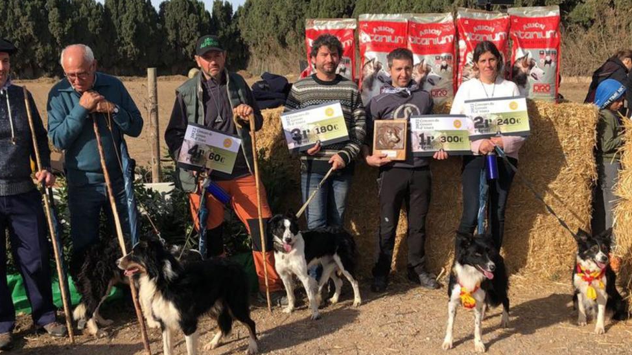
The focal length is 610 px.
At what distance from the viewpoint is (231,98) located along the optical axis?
4932 mm

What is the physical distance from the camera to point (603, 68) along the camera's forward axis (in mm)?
7879

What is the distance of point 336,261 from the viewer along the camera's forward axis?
5.39m

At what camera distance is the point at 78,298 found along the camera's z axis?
16.4 feet

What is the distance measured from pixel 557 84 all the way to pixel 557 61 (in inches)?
16.7

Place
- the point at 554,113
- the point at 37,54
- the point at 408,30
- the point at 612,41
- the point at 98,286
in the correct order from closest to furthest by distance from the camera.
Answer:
the point at 98,286
the point at 554,113
the point at 408,30
the point at 612,41
the point at 37,54

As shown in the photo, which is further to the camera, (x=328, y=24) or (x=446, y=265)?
(x=328, y=24)

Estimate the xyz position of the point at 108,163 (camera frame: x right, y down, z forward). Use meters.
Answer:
(-1.56, -0.11, 4.57)

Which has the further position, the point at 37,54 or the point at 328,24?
the point at 37,54

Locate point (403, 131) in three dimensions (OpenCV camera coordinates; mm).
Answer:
(762, -398, 5414)

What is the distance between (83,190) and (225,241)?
1.56 meters

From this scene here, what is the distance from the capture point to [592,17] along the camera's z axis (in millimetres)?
26430

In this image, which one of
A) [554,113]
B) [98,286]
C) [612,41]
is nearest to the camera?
[98,286]

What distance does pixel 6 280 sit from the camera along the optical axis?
4533 millimetres

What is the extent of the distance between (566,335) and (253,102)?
3.06 m

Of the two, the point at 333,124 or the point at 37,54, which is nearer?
the point at 333,124

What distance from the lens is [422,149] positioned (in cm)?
544

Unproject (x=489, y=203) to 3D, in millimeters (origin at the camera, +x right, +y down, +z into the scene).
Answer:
(1564, 232, 5602)

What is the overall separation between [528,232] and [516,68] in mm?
2730

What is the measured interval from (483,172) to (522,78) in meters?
3.02

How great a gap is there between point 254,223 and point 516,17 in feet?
15.4

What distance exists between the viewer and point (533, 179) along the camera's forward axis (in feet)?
19.7

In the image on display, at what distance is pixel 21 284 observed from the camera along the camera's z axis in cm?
490
